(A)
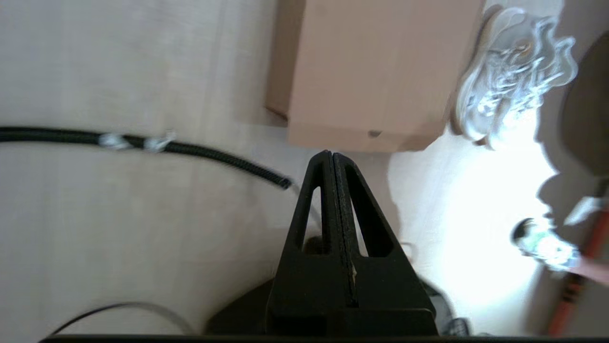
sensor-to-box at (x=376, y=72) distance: 49cm
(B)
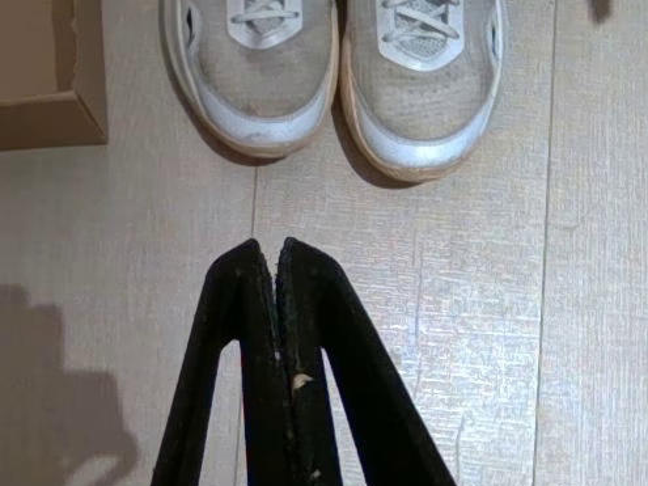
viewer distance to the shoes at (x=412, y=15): 56cm
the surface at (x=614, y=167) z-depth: 63cm
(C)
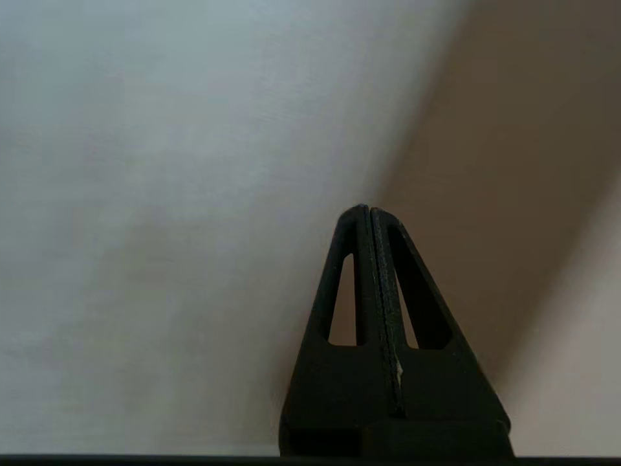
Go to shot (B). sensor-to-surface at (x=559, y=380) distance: 61cm
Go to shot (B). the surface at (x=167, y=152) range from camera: 59cm
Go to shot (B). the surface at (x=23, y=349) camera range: 57cm
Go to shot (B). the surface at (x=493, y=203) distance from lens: 62cm
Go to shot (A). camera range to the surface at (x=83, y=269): 53cm
